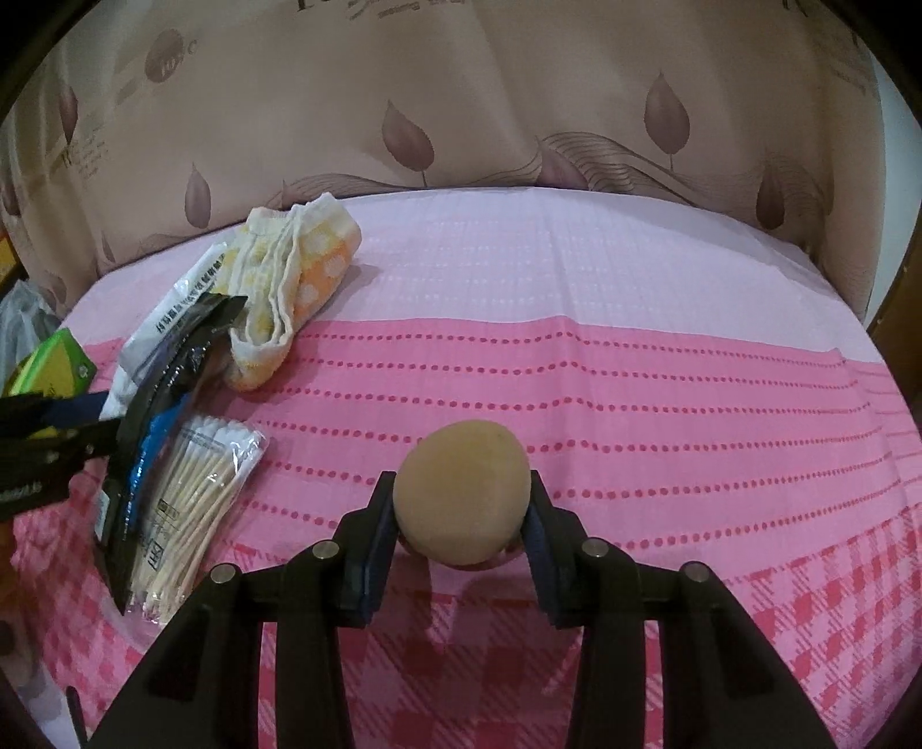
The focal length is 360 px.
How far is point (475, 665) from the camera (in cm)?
8.6
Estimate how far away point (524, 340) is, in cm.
17.6
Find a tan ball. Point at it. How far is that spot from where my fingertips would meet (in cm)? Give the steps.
Where the fingertips would meet: at (462, 487), depth ≈ 12.9 cm
Tan ball: at (462, 487), depth ≈ 9.1 cm
Forward = object depth - fingertip depth = 9.1 - 12.9 = -3.8 cm
Right of the fingertips ≈ 0.0 cm
Down from the fingertips ≈ -1.1 cm
Total distance = √(forward² + right² + down²) = √((-3.8)² + 0.0² + (-1.1)²) = 4.0 cm
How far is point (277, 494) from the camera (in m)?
0.130
